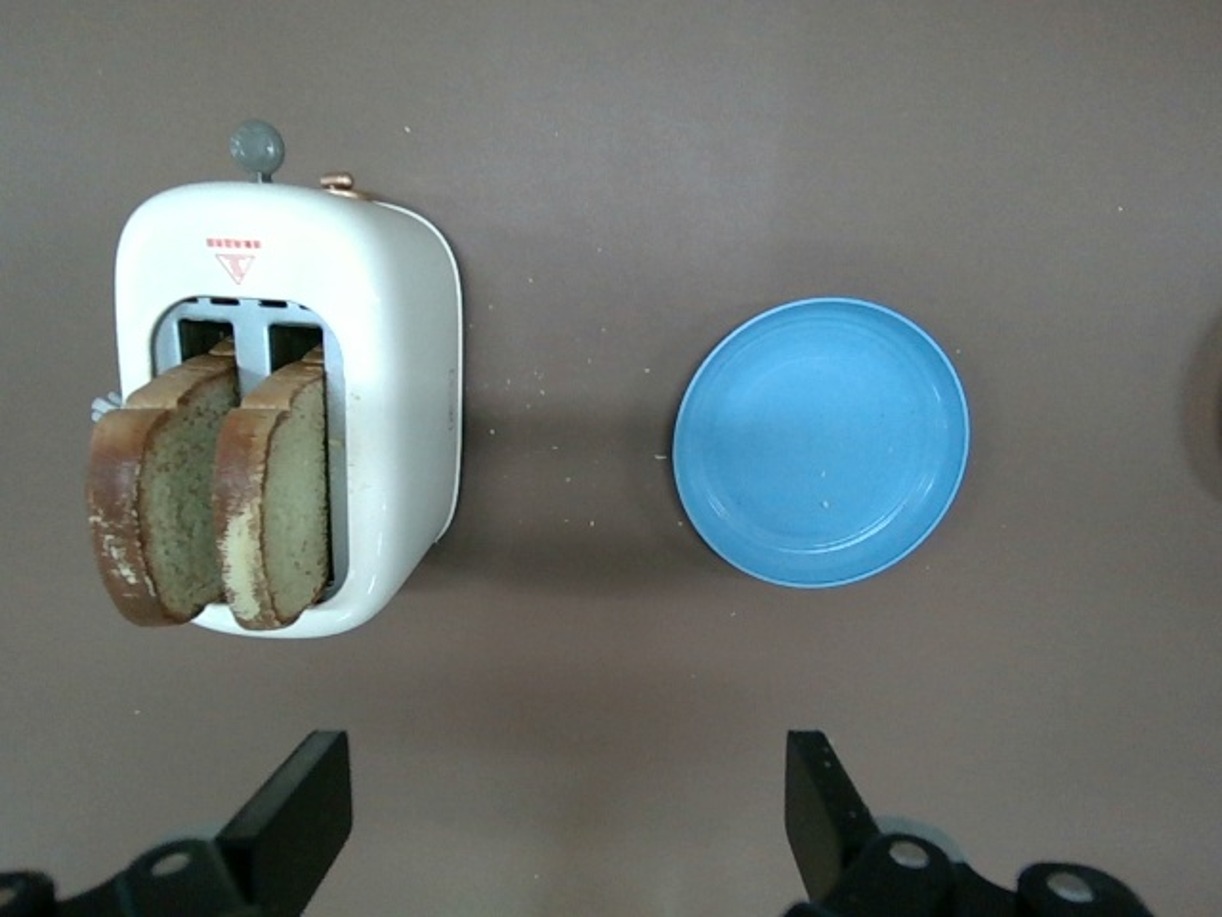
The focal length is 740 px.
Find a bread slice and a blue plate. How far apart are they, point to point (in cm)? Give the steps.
Bread slice: at (149, 447), depth ≈ 28.4 cm
Blue plate: at (821, 430), depth ≈ 51.0 cm
Offset in the image plane ≈ 32.3 cm
Depth offset = 51.0 - 28.4 = 22.6 cm
Straight-line distance = √(offset in the image plane² + depth offset²) = √(32.3² + 22.6²) = 39.4 cm
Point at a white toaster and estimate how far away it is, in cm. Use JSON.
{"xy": [281, 268], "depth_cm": 32.8}
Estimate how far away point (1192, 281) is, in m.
0.490
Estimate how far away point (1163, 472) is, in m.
0.523
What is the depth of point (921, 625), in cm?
55.2
